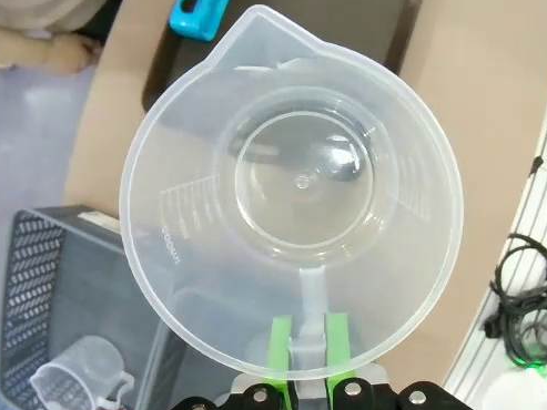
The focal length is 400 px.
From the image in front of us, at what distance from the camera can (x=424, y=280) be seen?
4.56 inches

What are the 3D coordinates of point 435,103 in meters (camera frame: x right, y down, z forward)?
(0.201, -0.129, 0.467)

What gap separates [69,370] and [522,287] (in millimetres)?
719

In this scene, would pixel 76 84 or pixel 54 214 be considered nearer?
pixel 54 214

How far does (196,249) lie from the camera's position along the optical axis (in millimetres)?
150

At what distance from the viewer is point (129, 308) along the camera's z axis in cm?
52.9

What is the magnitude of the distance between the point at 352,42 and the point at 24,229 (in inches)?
18.31

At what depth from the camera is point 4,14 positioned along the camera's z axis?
0.456 meters

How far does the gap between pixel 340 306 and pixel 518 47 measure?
49.4 cm

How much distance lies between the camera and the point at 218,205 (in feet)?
0.564

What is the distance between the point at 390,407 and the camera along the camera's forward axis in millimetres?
101

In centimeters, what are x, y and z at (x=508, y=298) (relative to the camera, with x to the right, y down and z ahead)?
(39.7, 15.2, 58.7)

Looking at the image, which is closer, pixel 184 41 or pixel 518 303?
pixel 184 41

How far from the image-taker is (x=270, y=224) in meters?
0.194

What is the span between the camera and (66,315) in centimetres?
54.5

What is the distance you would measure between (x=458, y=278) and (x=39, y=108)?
1.675 meters

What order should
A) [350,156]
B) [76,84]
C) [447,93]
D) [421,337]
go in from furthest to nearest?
[76,84]
[421,337]
[447,93]
[350,156]

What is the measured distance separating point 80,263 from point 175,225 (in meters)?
0.467

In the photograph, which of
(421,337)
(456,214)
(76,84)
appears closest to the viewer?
(456,214)

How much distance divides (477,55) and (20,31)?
65.9cm

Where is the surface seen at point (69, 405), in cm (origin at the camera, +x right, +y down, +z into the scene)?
(-28.9, 27.7, 46.7)

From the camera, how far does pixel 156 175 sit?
4.94 inches

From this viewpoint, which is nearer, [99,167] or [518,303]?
[99,167]
